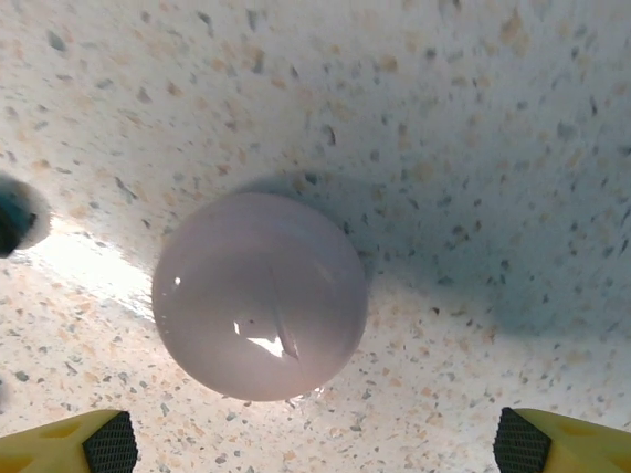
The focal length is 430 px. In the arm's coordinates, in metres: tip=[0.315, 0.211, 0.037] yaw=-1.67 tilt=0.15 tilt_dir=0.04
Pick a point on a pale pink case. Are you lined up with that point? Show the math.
Pale pink case: at (260, 295)
Where the gripper would land: (314, 393)
Error right in the picture ≈ -0.013 m
Error up in the picture ≈ 0.026 m
Picture right, in the arm's axes = (cos(yaw), sin(yaw)) = (cos(-1.67), sin(-1.67)) = (-0.099, -0.995)
Picture up, in the arm's axes = (-sin(yaw), cos(yaw)) = (0.995, -0.099)
Move = error right * picture right + error up * picture up = -0.013 * (-0.099, -0.995) + 0.026 * (0.995, -0.099) = (0.027, 0.010) m
Target = tip + move = (0.315, 0.211) + (0.027, 0.010) = (0.342, 0.221) m
Length of the move = sqrt(0.027^2 + 0.010^2) = 0.029 m
Lined up (within 0.02 m)? 0.029 >= 0.02, so no
